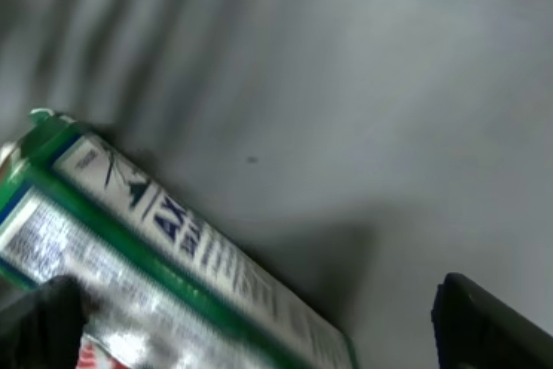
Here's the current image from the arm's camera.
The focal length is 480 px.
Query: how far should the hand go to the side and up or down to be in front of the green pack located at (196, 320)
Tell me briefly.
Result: About 1.1 cm left and 0.4 cm down.
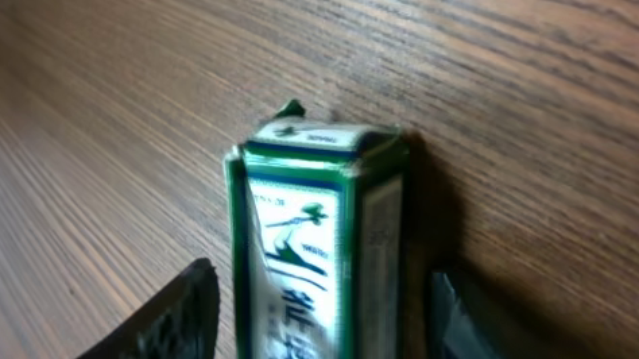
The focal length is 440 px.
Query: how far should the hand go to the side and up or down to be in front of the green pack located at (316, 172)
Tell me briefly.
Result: About 0.1 cm left and 3.0 cm up.
